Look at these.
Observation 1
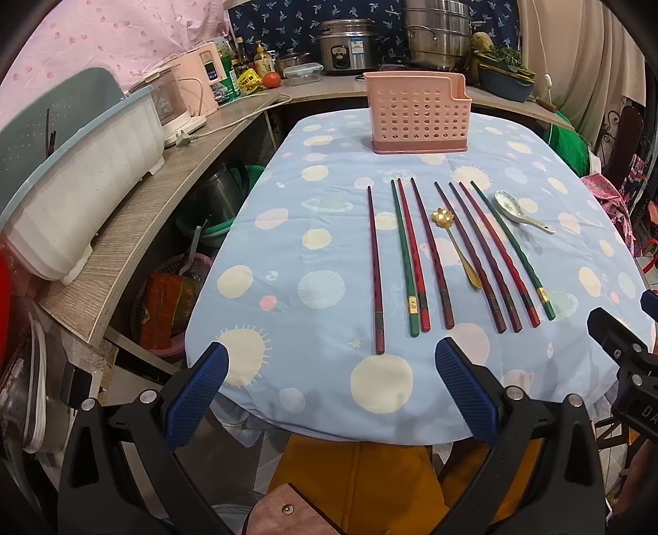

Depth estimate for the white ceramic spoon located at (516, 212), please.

0.280 m

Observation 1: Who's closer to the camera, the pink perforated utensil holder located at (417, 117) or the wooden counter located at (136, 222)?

The wooden counter

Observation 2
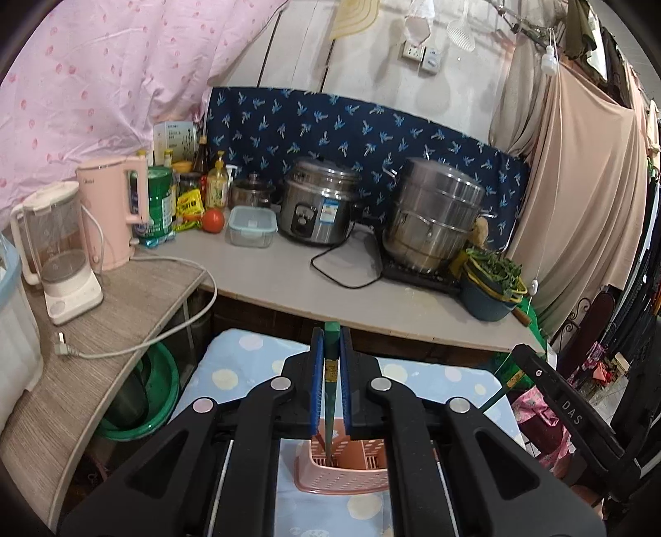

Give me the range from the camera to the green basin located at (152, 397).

0.501 m

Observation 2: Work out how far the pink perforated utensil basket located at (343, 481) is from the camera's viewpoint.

0.214 m

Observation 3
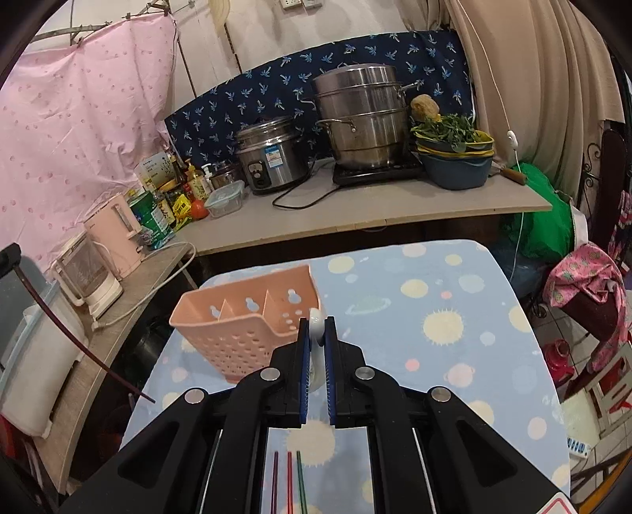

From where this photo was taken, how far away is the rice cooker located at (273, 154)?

0.768 m

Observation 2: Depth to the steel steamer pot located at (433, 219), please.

0.660 m

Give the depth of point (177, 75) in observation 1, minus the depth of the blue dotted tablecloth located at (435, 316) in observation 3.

0.138 m

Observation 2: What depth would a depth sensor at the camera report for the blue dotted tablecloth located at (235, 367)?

0.419 m

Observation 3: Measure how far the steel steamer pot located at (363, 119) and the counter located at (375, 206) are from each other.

0.252 m

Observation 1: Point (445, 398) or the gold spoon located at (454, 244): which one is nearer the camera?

Point (445, 398)

